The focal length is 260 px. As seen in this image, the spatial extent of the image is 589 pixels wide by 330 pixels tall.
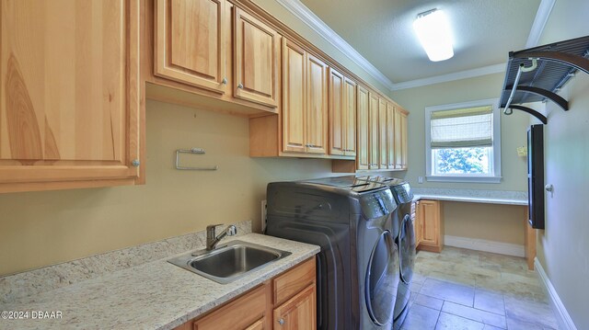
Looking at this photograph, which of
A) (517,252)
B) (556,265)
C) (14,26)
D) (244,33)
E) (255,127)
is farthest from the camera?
(517,252)

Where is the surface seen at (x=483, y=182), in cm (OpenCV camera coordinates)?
(295, 27, 409)

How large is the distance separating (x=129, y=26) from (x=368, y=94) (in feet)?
8.81

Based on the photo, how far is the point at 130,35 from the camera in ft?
3.29

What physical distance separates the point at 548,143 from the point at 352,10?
2.30m

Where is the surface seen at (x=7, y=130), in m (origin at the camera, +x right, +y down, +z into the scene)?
(-0.81, -0.10, 0.74)

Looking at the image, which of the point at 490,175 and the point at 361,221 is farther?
the point at 490,175

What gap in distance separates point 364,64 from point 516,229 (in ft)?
10.9

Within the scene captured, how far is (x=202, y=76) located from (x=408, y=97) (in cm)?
435

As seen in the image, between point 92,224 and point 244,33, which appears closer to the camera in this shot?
point 92,224

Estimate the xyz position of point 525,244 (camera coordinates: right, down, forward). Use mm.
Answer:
(3312, 1146, 3746)

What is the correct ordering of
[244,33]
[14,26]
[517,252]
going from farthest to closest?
[517,252] → [244,33] → [14,26]

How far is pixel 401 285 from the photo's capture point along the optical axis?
2219mm

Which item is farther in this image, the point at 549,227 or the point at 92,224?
the point at 549,227

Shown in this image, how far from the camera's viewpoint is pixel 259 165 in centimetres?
208

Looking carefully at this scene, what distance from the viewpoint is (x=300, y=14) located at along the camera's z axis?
8.45 ft

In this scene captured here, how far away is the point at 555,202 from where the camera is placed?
2332mm

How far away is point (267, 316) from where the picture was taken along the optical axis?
4.13 feet

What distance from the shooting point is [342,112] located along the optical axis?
8.46ft

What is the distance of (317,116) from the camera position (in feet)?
7.17

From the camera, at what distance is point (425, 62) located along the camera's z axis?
12.5 feet

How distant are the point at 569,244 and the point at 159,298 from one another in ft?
8.95

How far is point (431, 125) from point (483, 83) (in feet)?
3.09
